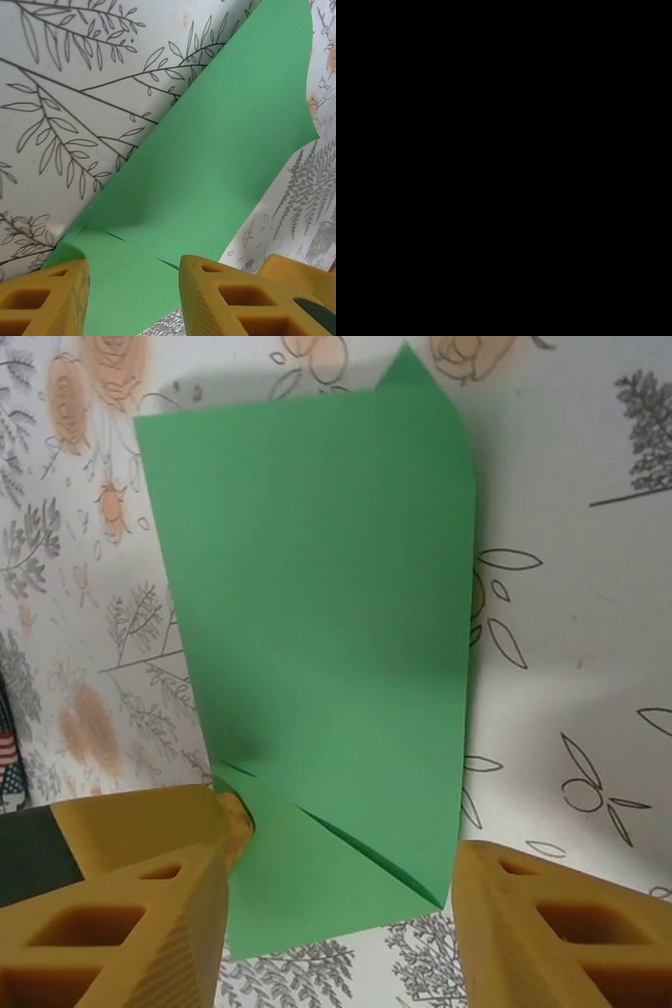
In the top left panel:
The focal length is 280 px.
**What's the spacing between the jaw tips and the sheet located at 215,155? (in millimeters)**
55mm.

